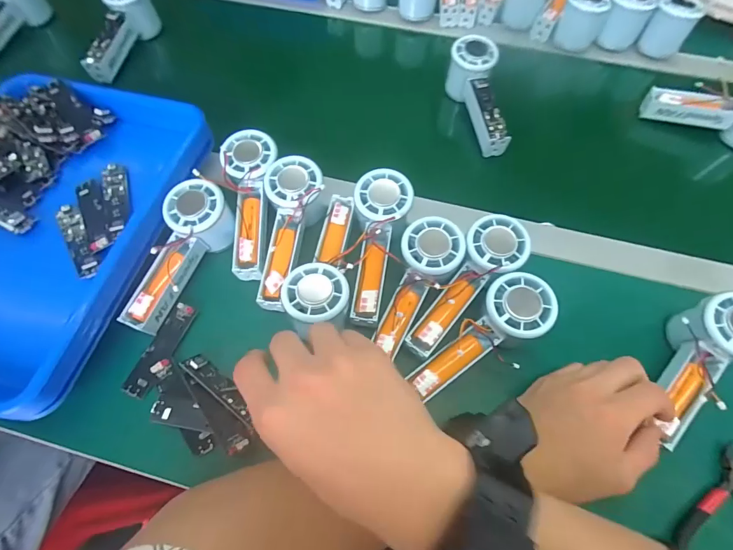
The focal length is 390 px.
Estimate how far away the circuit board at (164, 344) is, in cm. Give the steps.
Edge pixels: (189, 305), (130, 395)
Real span ≈ 10.2 cm
Span in the image = √((189 − 130)² + (395 − 305)²) = 108 px
Distance = focal length × real span / span in the image = 390 × 10.2 / 108 = 36.8 cm
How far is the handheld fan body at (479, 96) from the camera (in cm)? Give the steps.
Edge pixels: (468, 34), (486, 158)
Real span ≈ 16.0 cm
Span in the image = √((486 − 468)² + (158 − 34)²) = 125 px
Distance = focal length × real span / span in the image = 390 × 16.0 / 125 = 49.9 cm
